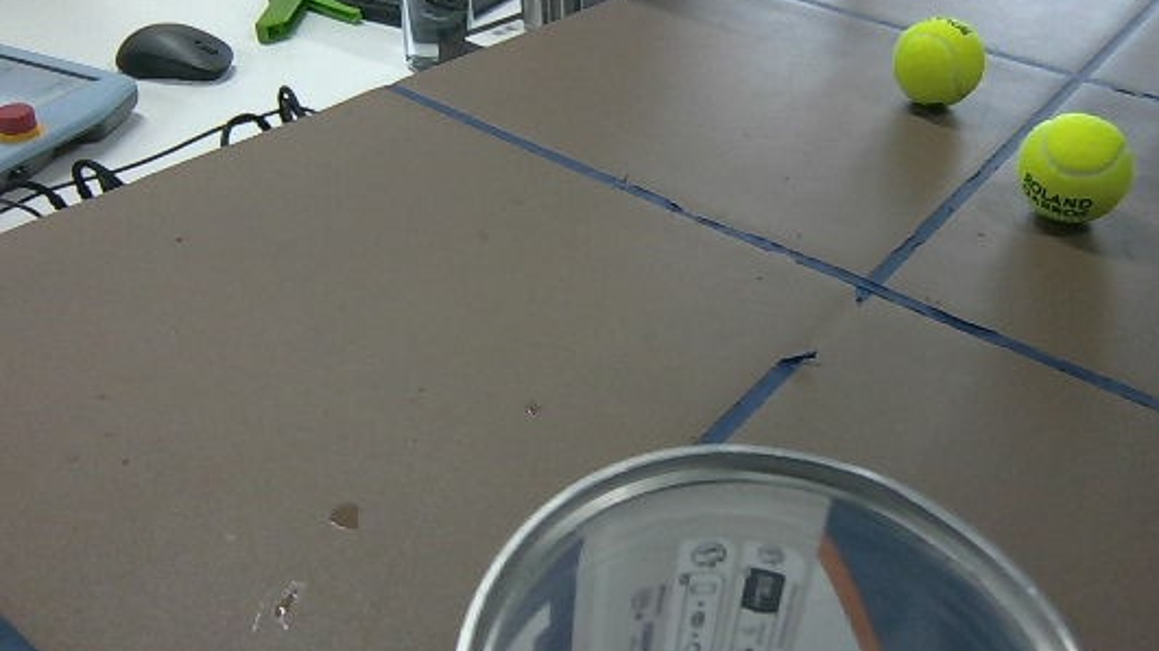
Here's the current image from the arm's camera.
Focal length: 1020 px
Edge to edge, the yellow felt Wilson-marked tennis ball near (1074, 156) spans 6.5 cm.
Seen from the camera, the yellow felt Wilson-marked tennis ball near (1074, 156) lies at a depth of 60.9 cm.
